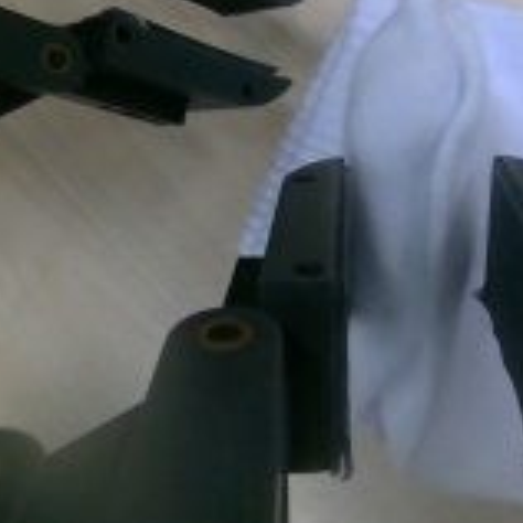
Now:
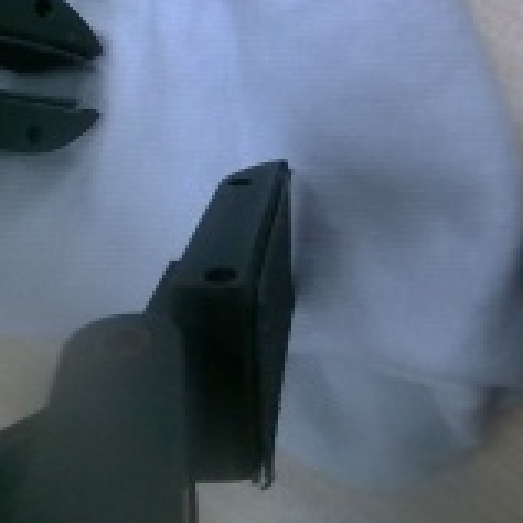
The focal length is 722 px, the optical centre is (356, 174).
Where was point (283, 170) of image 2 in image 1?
on the gripper
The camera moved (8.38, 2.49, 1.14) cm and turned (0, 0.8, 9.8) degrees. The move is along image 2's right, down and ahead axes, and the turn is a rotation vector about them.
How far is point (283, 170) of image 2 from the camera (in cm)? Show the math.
Match in image 1: it moves with the camera, so can't triangulate
Depth by eye ~ 9.7 cm
